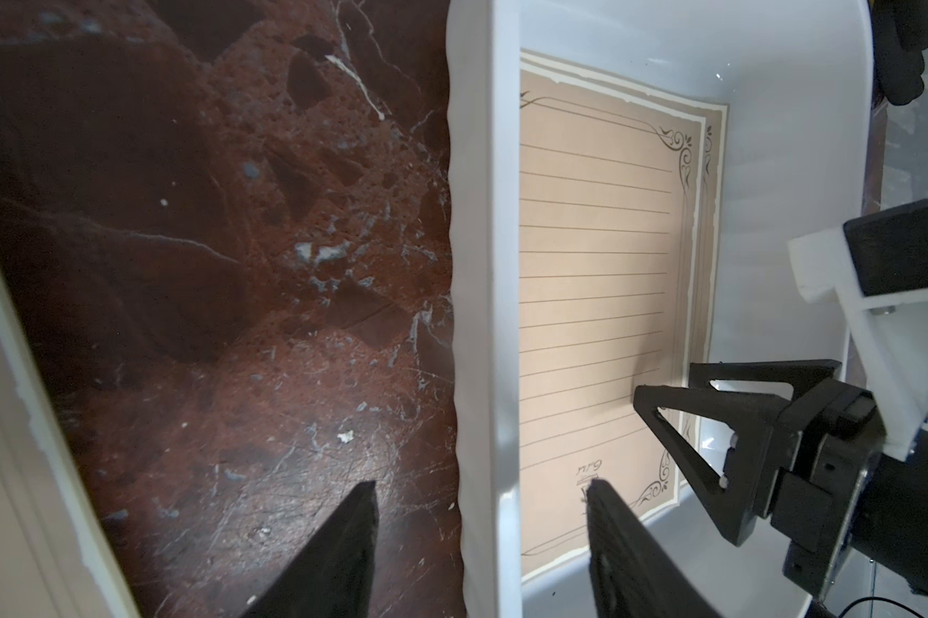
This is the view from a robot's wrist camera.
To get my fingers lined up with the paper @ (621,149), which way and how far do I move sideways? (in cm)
right 8 centimeters
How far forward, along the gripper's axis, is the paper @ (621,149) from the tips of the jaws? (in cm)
16 centimeters
